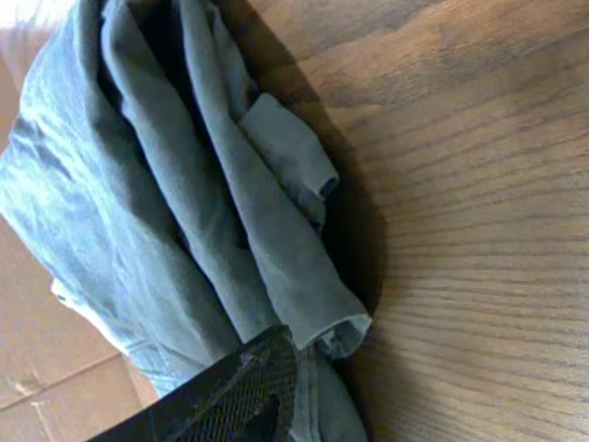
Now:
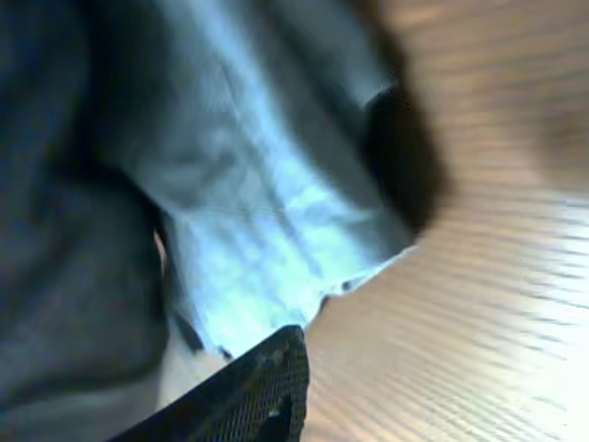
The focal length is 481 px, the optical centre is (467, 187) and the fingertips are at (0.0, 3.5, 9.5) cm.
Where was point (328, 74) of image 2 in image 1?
[287, 173]
